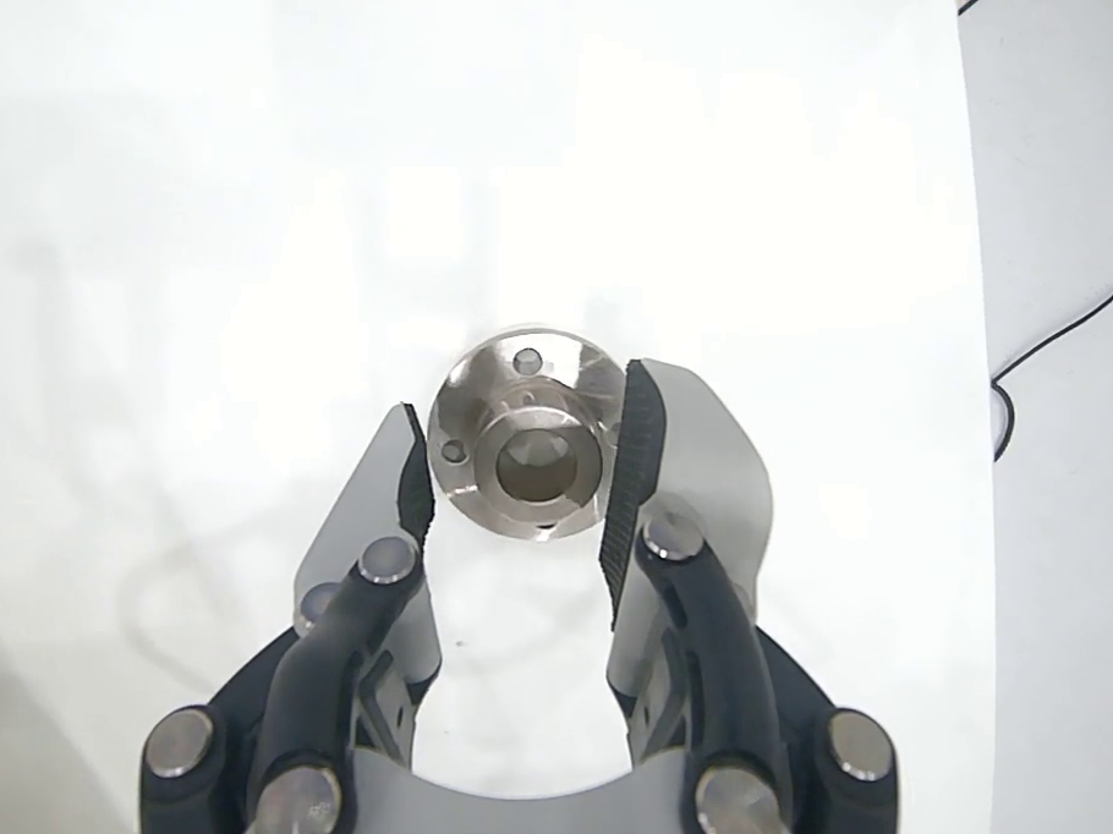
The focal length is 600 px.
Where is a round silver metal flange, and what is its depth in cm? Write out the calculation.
Pixel: (522, 423)
Opposite edges: (506, 536), (539, 328)
Apparent size = √((539 - 506)² + (536 - 328)²) = 211 px
Real size ≈ 4.3 cm
Distance from the camera = focal length · real size / apparent size = 600 · 4.3 / 211 = 12.2 cm
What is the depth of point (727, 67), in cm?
13.0
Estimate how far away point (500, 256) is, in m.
0.14
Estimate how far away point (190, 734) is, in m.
0.07
